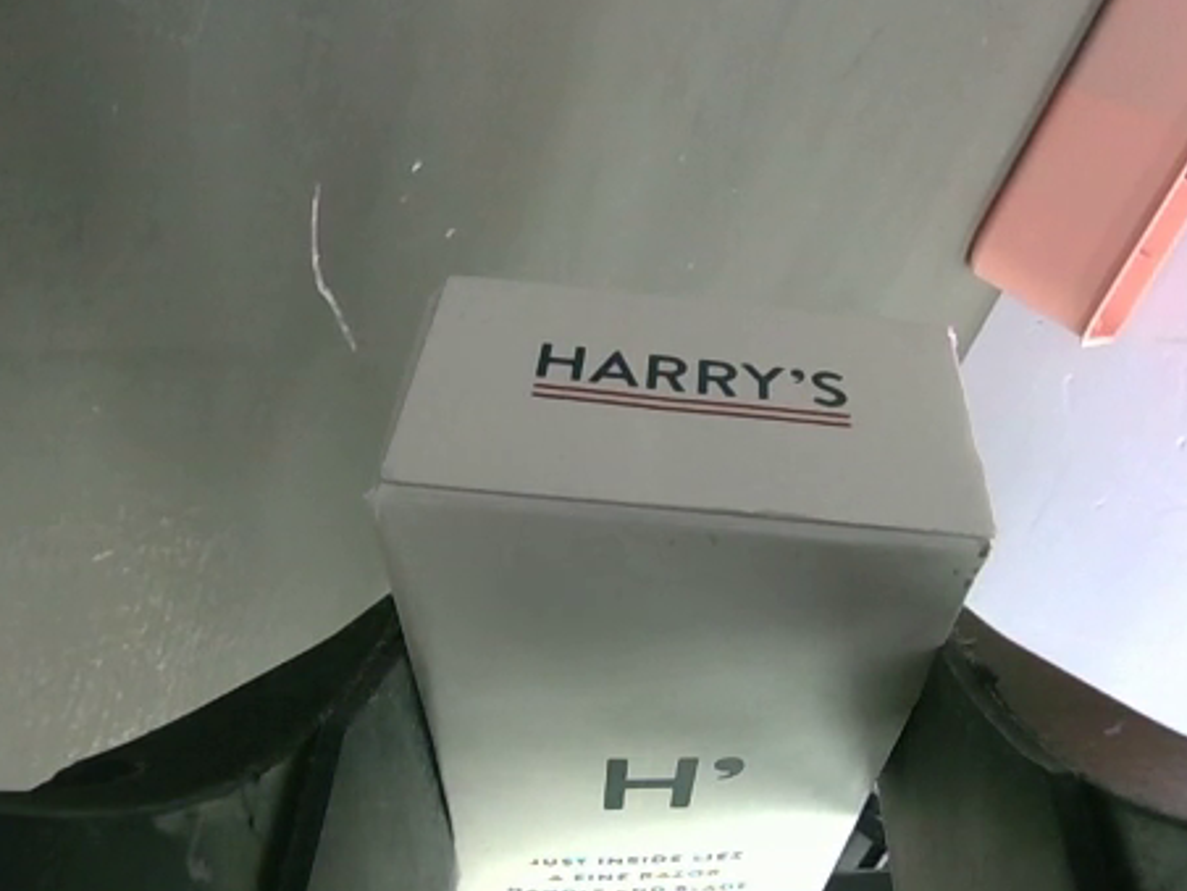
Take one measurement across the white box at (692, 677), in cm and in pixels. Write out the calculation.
Real span ≈ 5.3 cm
Opposite edges: (414, 650), (911, 699)
Span in pixels = √((911 - 414)² + (699 - 650)²) = 499 px
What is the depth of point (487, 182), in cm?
21.9
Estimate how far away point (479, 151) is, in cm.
21.1
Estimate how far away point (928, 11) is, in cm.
36.5
